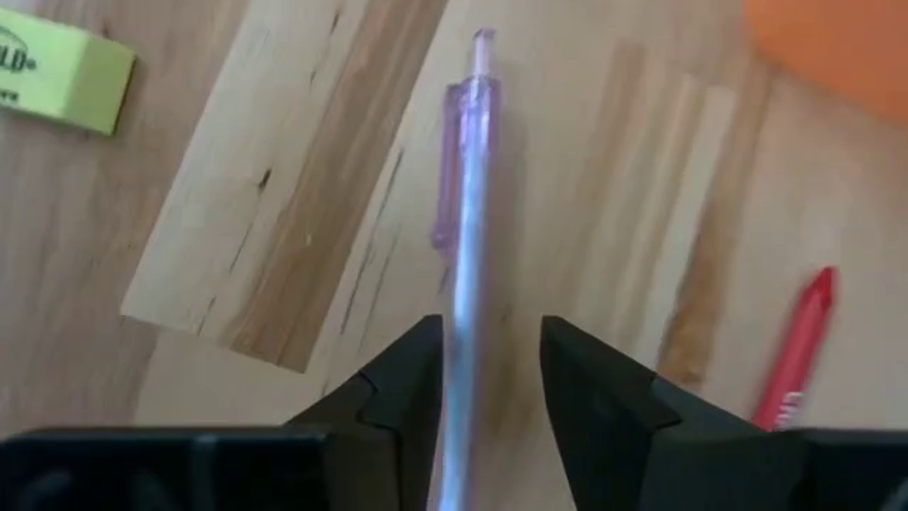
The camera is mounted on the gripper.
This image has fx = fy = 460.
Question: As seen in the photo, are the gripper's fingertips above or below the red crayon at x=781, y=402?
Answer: The gripper's fingertips appear above the red crayon at x=781, y=402 in the photo.

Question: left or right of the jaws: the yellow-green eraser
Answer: Left, I think.

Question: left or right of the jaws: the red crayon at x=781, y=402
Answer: Right, I think.

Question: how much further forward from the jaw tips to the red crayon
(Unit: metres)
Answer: 0.012 m along the approach axis.

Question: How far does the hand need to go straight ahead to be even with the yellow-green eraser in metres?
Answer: The yellow-green eraser: 0.012 m.

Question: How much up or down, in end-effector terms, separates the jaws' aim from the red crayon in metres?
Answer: Looks like 0.027 m down.

